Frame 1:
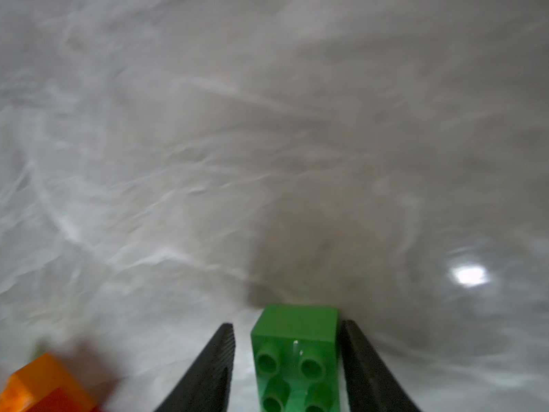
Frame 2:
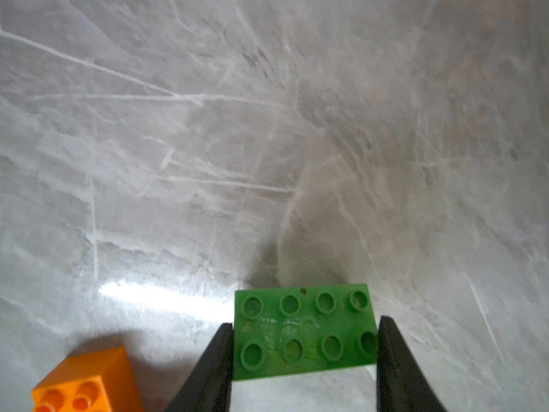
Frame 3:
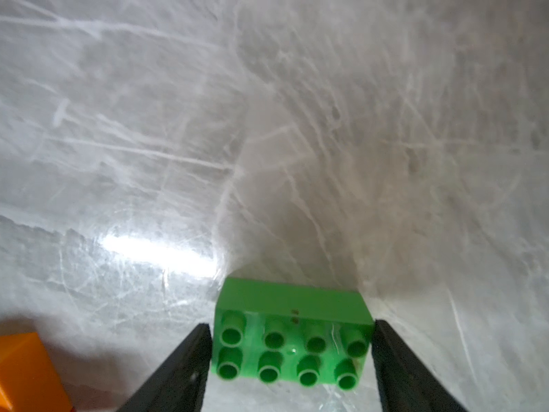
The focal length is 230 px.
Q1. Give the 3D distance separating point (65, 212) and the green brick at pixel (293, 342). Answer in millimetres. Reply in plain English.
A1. As the crow flies, point (65, 212) to the green brick at pixel (293, 342) is 105 millimeters.

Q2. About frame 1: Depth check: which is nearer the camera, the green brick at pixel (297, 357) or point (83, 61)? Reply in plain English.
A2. Of the green brick at pixel (297, 357) and point (83, 61), the one in front from the camera's view is the green brick at pixel (297, 357).

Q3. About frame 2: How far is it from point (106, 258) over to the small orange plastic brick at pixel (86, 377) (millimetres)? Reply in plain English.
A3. The small orange plastic brick at pixel (86, 377) lies at a distance from point (106, 258) of about 51 millimeters.

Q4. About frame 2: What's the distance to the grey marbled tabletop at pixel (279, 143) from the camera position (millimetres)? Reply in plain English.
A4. The distance from the camera to the grey marbled tabletop at pixel (279, 143) comes out to 117 millimeters.

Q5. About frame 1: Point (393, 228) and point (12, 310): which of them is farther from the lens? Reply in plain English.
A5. In terms of distance to the camera, between point (393, 228) and point (12, 310) the larger belongs to point (12, 310).

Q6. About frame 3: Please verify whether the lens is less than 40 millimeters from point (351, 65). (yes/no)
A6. no

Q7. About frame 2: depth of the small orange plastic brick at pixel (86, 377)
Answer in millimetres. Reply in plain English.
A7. In camera coordinates, the small orange plastic brick at pixel (86, 377) has a depth of 113 millimeters.

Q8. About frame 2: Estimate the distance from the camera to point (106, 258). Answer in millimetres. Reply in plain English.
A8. Point (106, 258) is at a depth of 124 millimeters.

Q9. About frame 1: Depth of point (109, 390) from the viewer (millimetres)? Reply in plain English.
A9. Measured from the camera, point (109, 390) is 146 millimeters away.

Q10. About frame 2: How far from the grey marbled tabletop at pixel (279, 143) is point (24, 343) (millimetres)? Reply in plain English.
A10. A string stretched from point (24, 343) to the grey marbled tabletop at pixel (279, 143) would measure 167 millimeters.

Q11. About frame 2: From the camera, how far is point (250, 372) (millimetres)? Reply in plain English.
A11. The camera is separated from point (250, 372) by 89 millimeters.

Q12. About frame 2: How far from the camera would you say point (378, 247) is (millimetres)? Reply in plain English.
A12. The z-distance from the camera to point (378, 247) is 127 millimeters.

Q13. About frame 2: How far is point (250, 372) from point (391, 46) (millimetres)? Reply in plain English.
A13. The distance from point (250, 372) to point (391, 46) is 150 millimeters.

